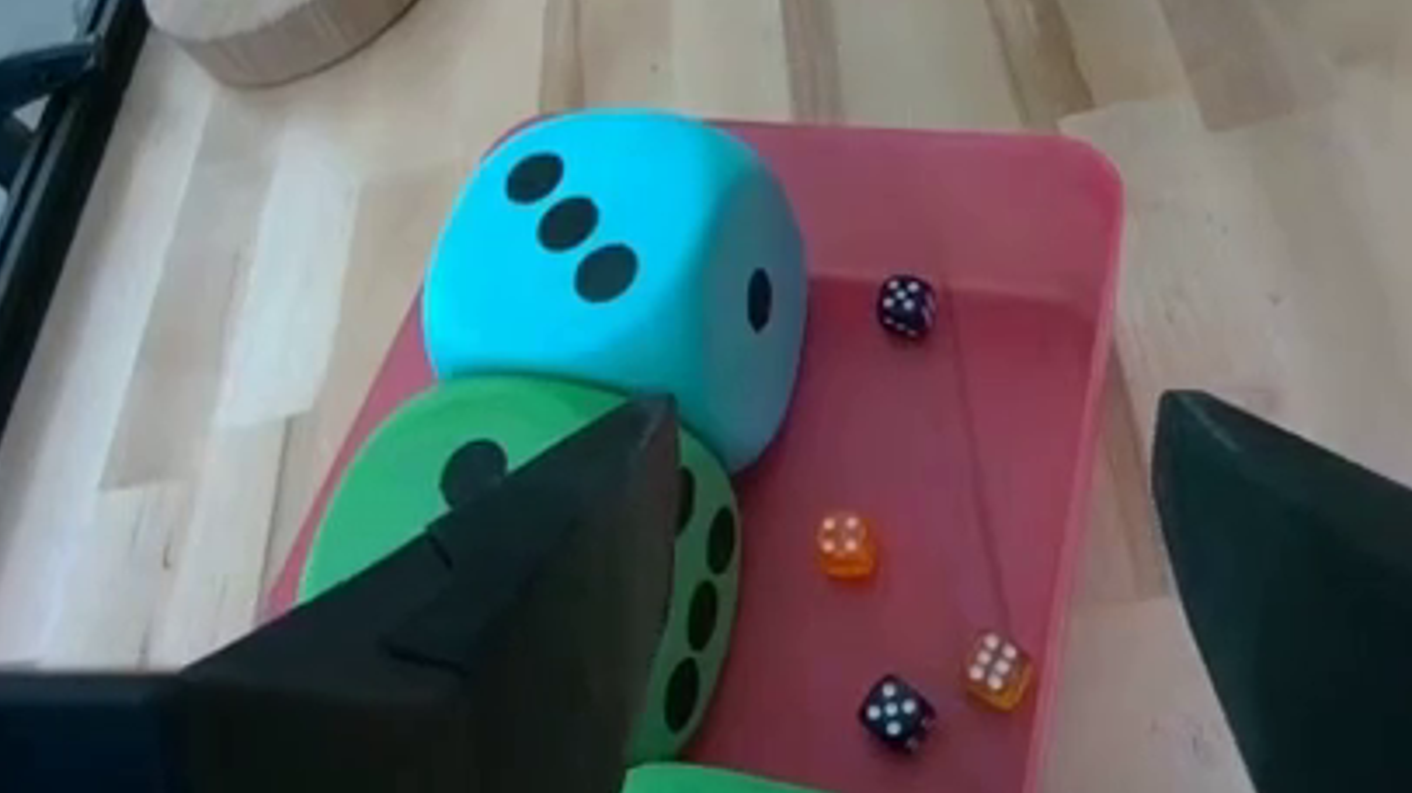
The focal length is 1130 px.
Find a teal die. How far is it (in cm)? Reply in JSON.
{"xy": [617, 273], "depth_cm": 27.6}
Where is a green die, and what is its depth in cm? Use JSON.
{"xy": [471, 429], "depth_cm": 26.2}
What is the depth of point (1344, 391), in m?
0.294
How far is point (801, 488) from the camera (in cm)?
31.9
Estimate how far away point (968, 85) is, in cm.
38.5
